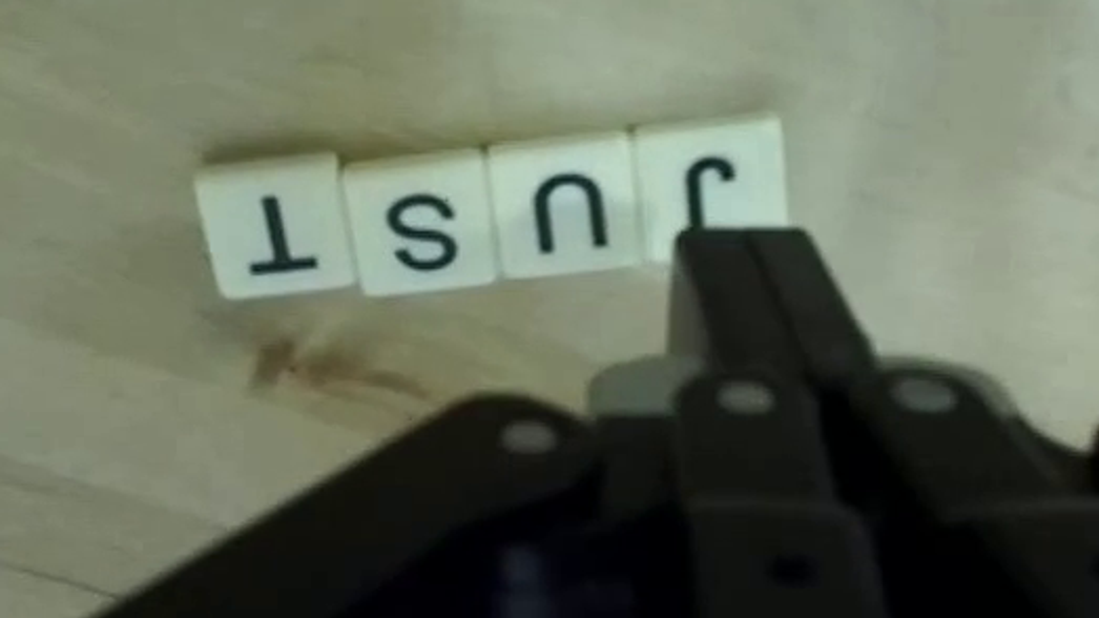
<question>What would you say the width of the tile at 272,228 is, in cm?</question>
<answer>around 1.8 cm</answer>
